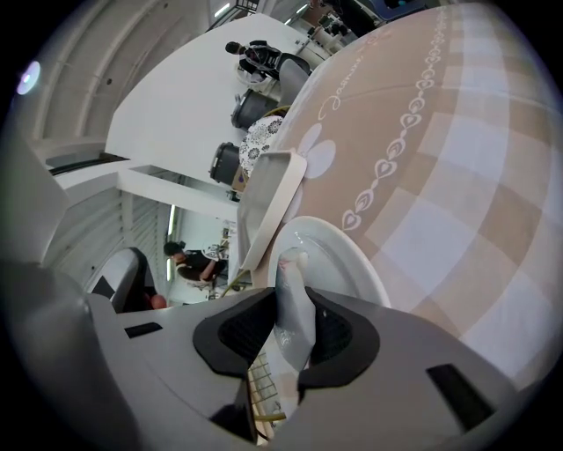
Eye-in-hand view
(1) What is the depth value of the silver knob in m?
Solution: not in the image
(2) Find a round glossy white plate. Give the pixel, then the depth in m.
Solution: [341, 253], 0.09 metres
